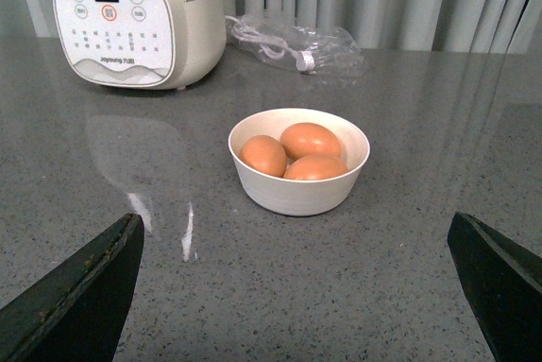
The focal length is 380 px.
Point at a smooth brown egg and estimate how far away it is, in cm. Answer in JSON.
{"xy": [313, 167], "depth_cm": 29.2}
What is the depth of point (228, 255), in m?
0.270
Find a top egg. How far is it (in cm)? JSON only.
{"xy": [302, 139], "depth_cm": 34.0}
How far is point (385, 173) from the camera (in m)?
0.360
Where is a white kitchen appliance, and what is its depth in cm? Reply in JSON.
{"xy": [139, 9], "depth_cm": 43.1}
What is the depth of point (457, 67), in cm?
62.1
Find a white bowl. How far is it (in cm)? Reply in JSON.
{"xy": [288, 197], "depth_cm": 28.6}
